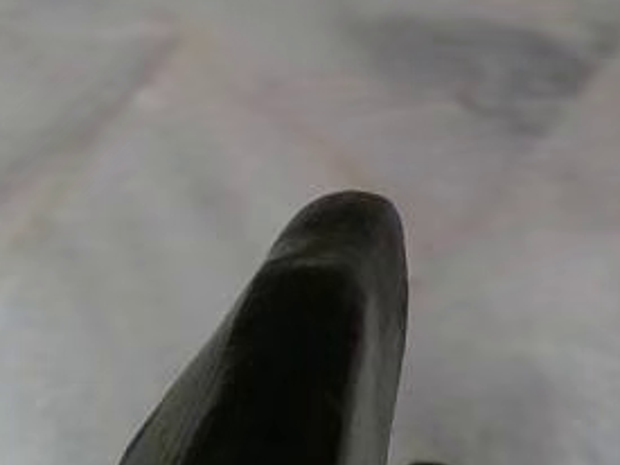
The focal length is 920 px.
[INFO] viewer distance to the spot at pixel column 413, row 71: 73 cm
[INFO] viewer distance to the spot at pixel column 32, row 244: 75 cm
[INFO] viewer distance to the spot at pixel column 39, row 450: 71 cm
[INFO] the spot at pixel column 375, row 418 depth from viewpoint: 7 cm
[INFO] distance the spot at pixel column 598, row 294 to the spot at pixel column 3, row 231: 47 cm
